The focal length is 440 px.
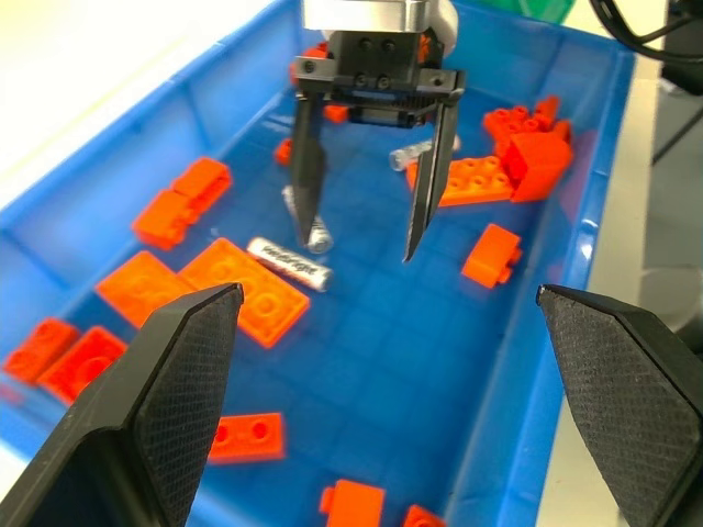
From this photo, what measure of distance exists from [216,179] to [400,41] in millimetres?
134

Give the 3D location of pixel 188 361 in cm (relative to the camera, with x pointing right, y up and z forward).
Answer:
(-2.7, -1.6, 7.1)

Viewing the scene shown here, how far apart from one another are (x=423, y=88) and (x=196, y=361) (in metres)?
0.155

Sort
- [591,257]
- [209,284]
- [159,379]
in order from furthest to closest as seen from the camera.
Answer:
[209,284] > [591,257] > [159,379]

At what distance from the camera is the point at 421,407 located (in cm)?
19.8

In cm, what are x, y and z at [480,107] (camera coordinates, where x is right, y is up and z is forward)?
(9.6, 11.7, 31.8)

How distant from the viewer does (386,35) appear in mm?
181

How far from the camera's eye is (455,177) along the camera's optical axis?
26.3cm

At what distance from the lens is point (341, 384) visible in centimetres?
20.2

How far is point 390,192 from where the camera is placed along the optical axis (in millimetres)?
268

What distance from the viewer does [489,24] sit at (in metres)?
0.297

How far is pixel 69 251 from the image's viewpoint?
0.208m

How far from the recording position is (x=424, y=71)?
0.184 meters

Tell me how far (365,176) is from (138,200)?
133 mm

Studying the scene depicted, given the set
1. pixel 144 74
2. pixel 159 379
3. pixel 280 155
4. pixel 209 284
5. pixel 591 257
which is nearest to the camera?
pixel 159 379

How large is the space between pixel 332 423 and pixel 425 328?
0.066 meters

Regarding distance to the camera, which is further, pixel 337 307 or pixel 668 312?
pixel 668 312

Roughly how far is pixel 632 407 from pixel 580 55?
0.294 meters

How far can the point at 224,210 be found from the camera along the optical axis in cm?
25.6

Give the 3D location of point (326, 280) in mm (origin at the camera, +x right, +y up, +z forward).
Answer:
(-12, -8, 229)

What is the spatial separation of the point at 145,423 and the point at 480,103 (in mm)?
323

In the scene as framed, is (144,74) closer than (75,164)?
No

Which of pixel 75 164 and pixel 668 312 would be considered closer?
pixel 75 164
